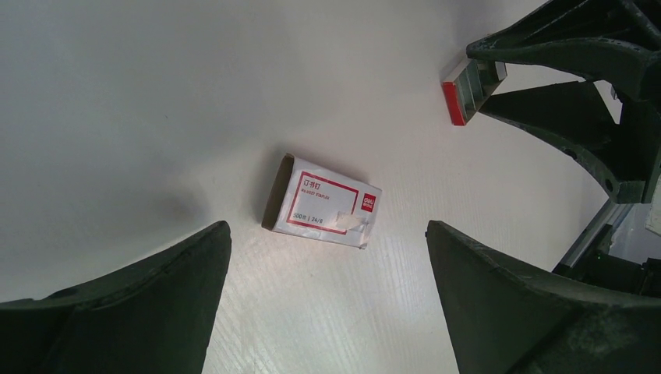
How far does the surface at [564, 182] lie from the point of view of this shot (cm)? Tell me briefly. Around 44.1 cm.
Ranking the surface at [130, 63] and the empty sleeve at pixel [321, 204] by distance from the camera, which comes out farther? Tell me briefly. The empty sleeve at pixel [321, 204] sits farther back.
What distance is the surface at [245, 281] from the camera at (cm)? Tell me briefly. The surface at [245, 281] sits about 17.5 cm away.
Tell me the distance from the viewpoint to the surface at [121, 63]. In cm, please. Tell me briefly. I'd estimate 12.3 cm.
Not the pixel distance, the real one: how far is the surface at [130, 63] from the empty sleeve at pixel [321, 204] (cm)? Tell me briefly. Looks like 10.5 cm.
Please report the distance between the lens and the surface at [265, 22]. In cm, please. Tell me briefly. Roughly 15.2 cm.
